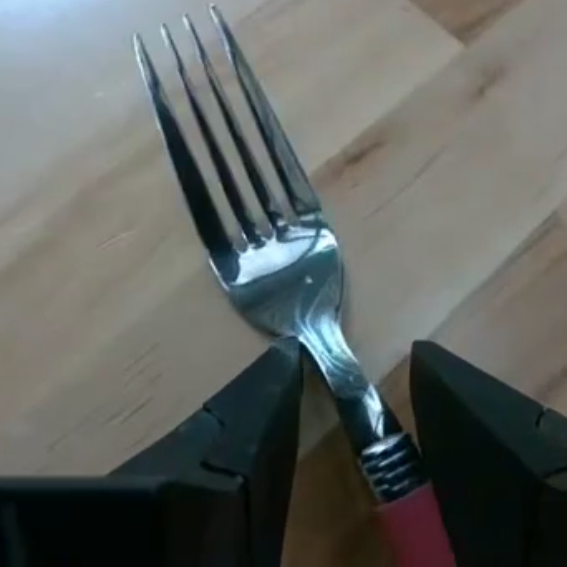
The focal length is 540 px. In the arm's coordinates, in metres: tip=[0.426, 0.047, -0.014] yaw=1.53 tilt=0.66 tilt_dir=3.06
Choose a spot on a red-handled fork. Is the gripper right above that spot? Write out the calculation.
Red-handled fork: pixel (274, 254)
Spot straight below the gripper: (361, 366)
Offset right in the image ~ -0.018 m
Offset up in the image ~ 0.022 m
Image right, in the arm's axes = (cos(yaw), sin(yaw)) = (cos(1.53), sin(1.53)) = (0.041, 0.999)
Image up, in the arm's axes = (-sin(yaw), cos(yaw)) = (-0.999, 0.041)
Move = offset right * image right + offset up * image up = -0.018 * (0.041, 0.999) + 0.022 * (-0.999, 0.041) = (-0.023, -0.017) m
New position = tip + move = (0.426, 0.047) + (-0.023, -0.017) = (0.403, 0.030) m
Length of the move = sqrt((-0.023)**2 + (-0.017)**2) = 0.029 m
Lined up (within 0.02 m)? 0.029 >= 0.02, so no
